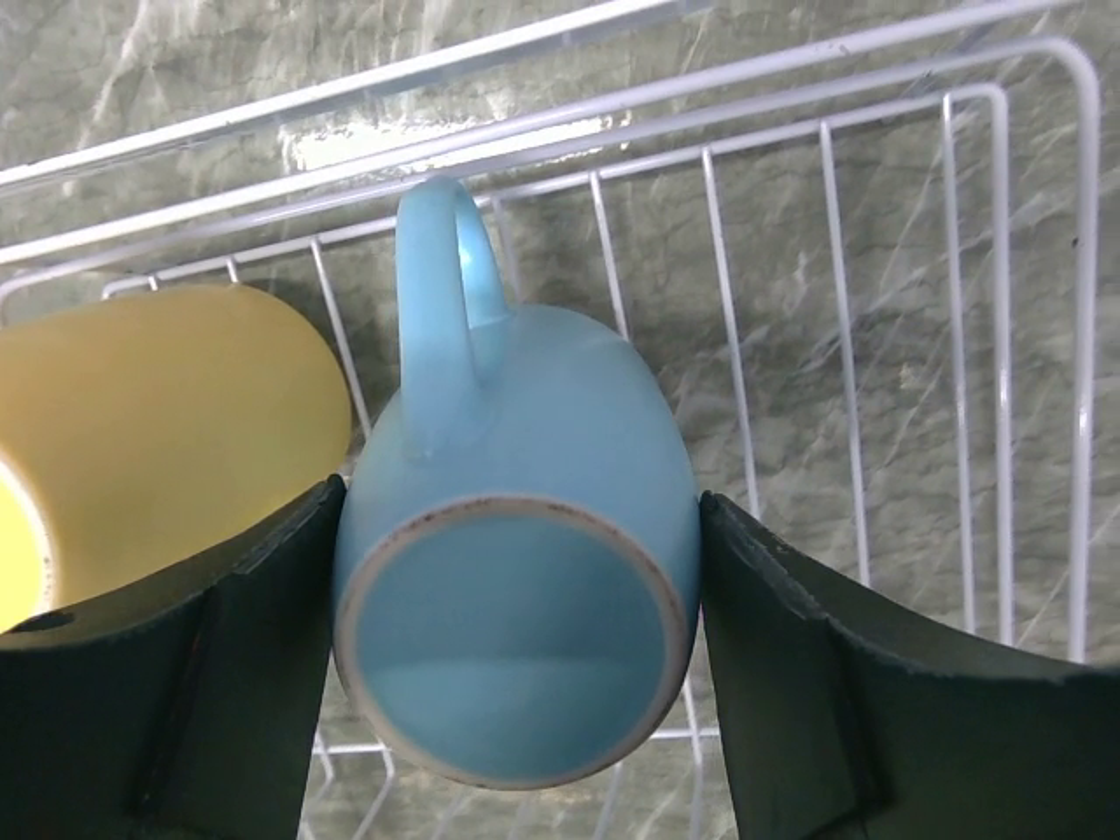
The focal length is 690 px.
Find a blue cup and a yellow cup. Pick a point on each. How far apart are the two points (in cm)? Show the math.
Blue cup: at (518, 550), depth ≈ 10.8 cm
Yellow cup: at (168, 415), depth ≈ 15.5 cm
Offset in the image plane ≈ 8.5 cm
Depth offset = 15.5 − 10.8 = 4.7 cm
Total distance = √(offset in the image plane² + depth offset²) = √(8.5² + 4.7²) = 9.7 cm
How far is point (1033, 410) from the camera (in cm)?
21.4
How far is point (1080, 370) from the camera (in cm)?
20.8
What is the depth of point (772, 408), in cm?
22.5
